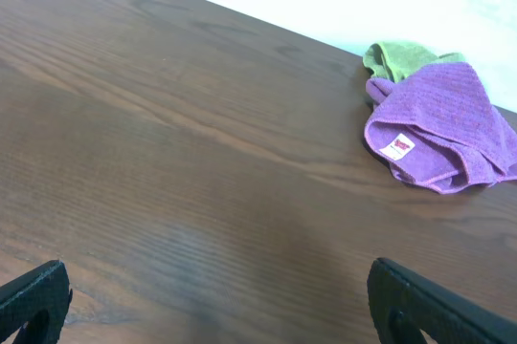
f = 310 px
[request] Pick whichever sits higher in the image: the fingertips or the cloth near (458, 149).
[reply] the cloth near (458, 149)
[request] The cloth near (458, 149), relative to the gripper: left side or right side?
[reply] right
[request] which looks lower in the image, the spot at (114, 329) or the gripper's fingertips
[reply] the spot at (114, 329)
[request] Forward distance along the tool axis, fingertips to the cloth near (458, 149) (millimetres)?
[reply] 235 mm
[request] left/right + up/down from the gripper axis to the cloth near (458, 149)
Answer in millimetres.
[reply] right: 257 mm, down: 43 mm
